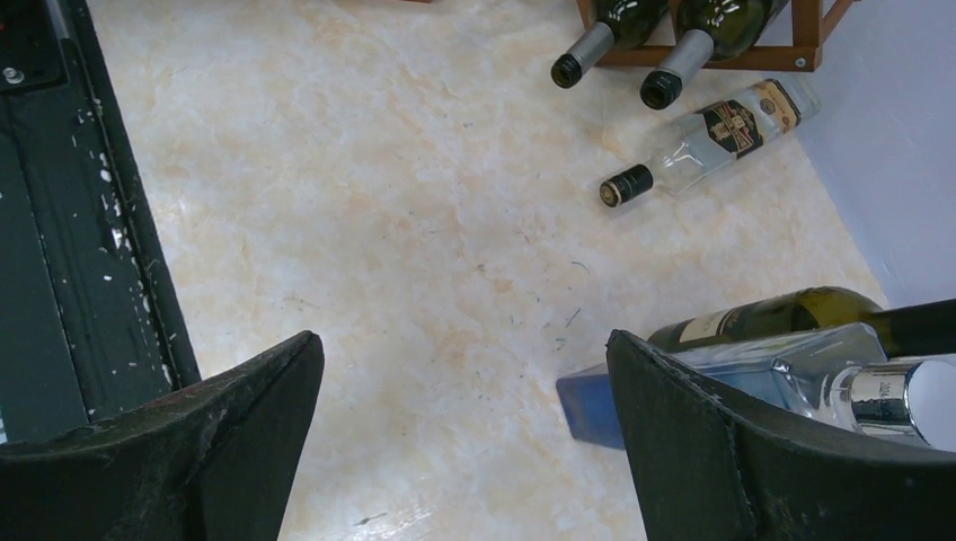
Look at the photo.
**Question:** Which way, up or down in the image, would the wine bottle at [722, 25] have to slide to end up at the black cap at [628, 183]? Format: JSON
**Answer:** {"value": "down"}

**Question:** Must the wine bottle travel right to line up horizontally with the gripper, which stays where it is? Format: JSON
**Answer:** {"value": false}

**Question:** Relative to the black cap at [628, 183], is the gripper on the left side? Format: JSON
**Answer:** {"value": true}

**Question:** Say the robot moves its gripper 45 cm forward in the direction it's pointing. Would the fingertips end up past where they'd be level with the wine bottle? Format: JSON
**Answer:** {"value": true}

